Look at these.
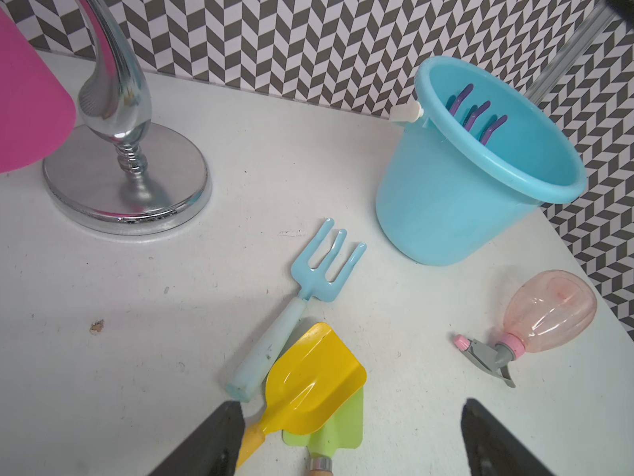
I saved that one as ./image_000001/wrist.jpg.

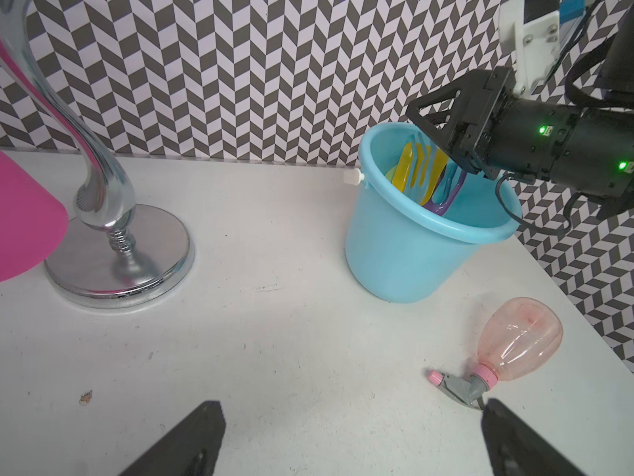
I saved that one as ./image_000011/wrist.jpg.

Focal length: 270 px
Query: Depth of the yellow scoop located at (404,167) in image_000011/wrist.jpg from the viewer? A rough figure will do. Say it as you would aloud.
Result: Sixteen inches.
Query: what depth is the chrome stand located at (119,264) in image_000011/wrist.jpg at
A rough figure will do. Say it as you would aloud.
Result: Thirteen inches.
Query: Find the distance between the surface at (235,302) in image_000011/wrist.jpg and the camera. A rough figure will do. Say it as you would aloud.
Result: Fourteen inches.
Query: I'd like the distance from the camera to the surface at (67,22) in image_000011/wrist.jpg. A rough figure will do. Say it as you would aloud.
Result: Fifteen inches.
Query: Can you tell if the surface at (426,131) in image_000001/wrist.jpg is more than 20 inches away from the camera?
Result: Nope.
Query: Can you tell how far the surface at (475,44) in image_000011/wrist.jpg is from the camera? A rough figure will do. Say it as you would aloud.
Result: Twenty-two inches.
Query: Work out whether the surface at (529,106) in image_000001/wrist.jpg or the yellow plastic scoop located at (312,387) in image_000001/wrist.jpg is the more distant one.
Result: The surface at (529,106) in image_000001/wrist.jpg.
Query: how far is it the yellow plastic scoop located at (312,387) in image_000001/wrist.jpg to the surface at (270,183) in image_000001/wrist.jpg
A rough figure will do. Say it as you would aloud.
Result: Ten inches.
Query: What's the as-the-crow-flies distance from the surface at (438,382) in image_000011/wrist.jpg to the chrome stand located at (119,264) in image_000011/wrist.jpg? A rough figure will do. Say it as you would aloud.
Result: Sixteen inches.
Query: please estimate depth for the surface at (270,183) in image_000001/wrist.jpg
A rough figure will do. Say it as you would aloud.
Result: Fifteen inches.
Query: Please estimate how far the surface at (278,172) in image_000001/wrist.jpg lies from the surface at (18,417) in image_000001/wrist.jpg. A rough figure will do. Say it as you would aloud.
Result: Thirteen inches.
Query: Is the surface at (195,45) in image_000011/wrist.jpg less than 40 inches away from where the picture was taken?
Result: Yep.
